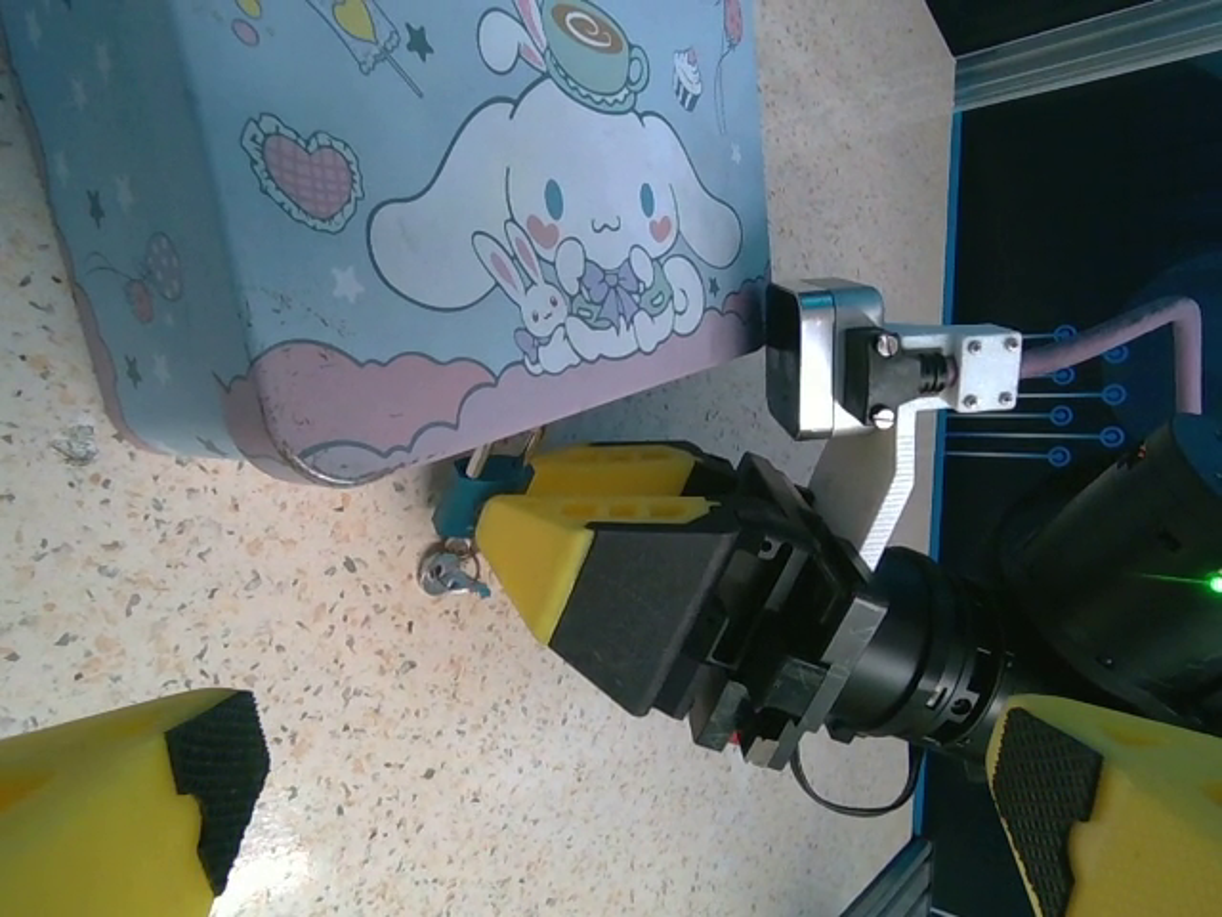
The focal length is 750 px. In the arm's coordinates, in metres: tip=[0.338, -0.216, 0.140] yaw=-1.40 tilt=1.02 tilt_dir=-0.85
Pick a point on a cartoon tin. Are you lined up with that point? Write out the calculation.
Cartoon tin: at (384, 191)
Where the gripper would land, going straight down: (172, 601)
Error right in the image ≈ 0.004 m
Error up in the image ≈ 0.080 m
Image right, in the arm's axes = (cos(yaw), sin(yaw)) = (cos(-1.40), sin(-1.40)) = (0.170, -0.985)
Image up, in the arm's axes = (-sin(yaw), cos(yaw)) = (0.985, 0.170)
Move = error right * image right + error up * image up = 0.004 * (0.170, -0.985) + 0.080 * (0.985, 0.170) = (0.079, 0.010) m
New position = tip + move = (0.338, -0.216) + (0.079, 0.010) = (0.417, -0.206) m
Distance to move = sqrt(0.079^2 + 0.010^2) = 0.080 m
Lined up (within 0.02 m)? 0.080 >= 0.02, so no
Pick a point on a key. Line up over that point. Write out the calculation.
Key: at (453, 570)
Where the gripper would land, going straight down: (172, 601)
Error right in the image ≈ 0.079 m
Error up in the image ≈ -0.002 m
Image right, in the arm's axes = (cos(yaw), sin(yaw)) = (cos(-1.40), sin(-1.40)) = (0.170, -0.985)
Image up, in the arm's axes = (-sin(yaw), cos(yaw)) = (0.985, 0.170)
Move = error right * image right + error up * image up = 0.079 * (0.170, -0.985) + (-0.002) * (0.985, 0.170) = (0.011, -0.078) m
New position = tip + move = (0.338, -0.216) + (0.011, -0.078) = (0.349, -0.294) m
Distance to move = sqrt(0.011^2 + (-0.078)^2) = 0.079 m
Lined up to begin with (within 0.02 m)? 0.079 >= 0.02, so no
